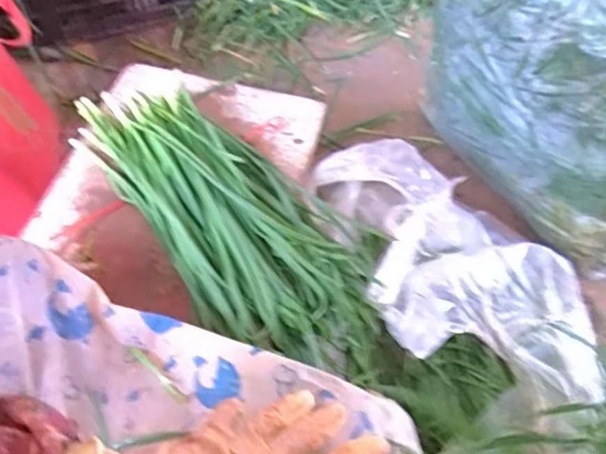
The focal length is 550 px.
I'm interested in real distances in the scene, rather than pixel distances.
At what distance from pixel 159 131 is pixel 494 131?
0.527 meters

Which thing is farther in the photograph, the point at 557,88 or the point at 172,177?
the point at 557,88

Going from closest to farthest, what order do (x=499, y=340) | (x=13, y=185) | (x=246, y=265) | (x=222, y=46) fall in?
(x=246, y=265), (x=499, y=340), (x=13, y=185), (x=222, y=46)

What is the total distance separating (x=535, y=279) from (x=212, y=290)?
1.444ft

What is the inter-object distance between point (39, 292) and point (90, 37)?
2.742 ft

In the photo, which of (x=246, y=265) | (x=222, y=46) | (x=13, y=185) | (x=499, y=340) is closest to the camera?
(x=246, y=265)

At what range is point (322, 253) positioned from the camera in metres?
0.632

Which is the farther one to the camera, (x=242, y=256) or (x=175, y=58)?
(x=175, y=58)

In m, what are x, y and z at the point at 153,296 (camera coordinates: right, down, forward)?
(-0.174, 0.082, 0.638)

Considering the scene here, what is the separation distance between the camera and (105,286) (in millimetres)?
653

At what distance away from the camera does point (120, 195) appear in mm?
695

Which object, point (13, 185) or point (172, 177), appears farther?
point (13, 185)

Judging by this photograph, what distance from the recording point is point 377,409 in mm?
445

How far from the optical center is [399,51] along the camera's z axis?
121.4 cm

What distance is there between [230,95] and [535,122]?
452 mm

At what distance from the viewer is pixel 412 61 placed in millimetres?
1206

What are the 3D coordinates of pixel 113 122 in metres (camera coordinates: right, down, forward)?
(-0.238, -0.131, 0.687)

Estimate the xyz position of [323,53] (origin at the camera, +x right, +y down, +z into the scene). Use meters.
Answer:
(0.046, -0.388, 1.222)

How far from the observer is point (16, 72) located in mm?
932

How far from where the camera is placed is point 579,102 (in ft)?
2.408

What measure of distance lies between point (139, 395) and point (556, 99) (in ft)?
2.143

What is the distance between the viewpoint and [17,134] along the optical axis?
33.27 inches

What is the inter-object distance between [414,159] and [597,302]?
474 mm
